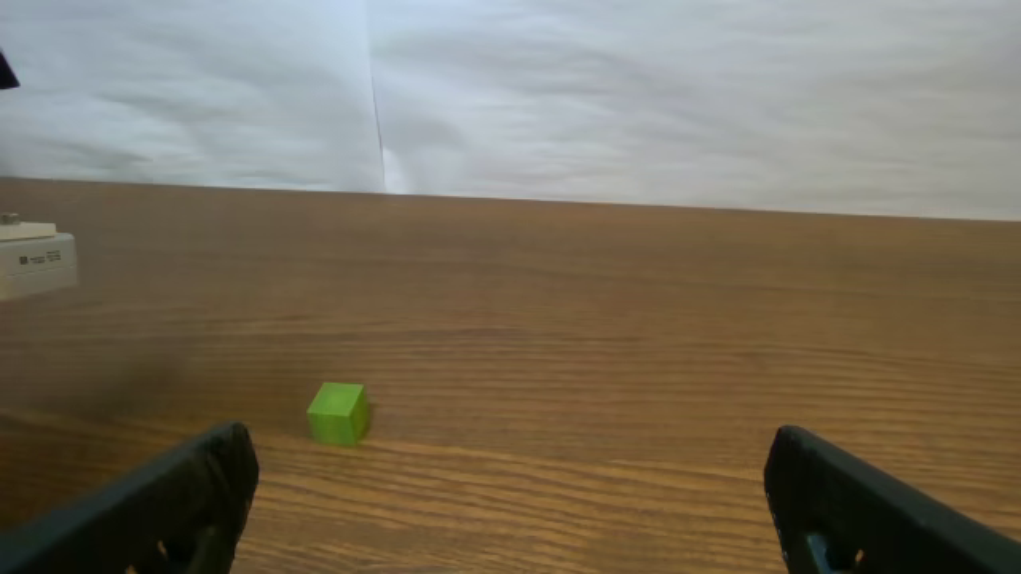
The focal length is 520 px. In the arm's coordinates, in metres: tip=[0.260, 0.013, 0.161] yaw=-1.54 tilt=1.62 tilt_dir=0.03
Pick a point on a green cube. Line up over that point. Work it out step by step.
Green cube: at (337, 413)
Going straight down, the gripper lands: below the image
Error right in the image ≈ -0.112 m
Error up in the image ≈ 0.149 m
Image right, in the arm's axes = (cos(yaw), sin(yaw)) = (cos(-1.54), sin(-1.54)) = (0.031, -1.000)
Image up, in the arm's axes = (-sin(yaw), cos(yaw)) = (1.000, 0.031)
Move = error right · image right + error up · image up = -0.112 · (0.031, -1.000) + 0.149 · (1.000, 0.031) = (0.146, 0.117) m
Goal = tip + move = (0.260, 0.013) + (0.146, 0.117) = (0.406, 0.130) m
Length of the move = √(0.146² + 0.117²) = 0.187 m
Lined up already (within 0.02 m)? 0.187 ≥ 0.02, so no
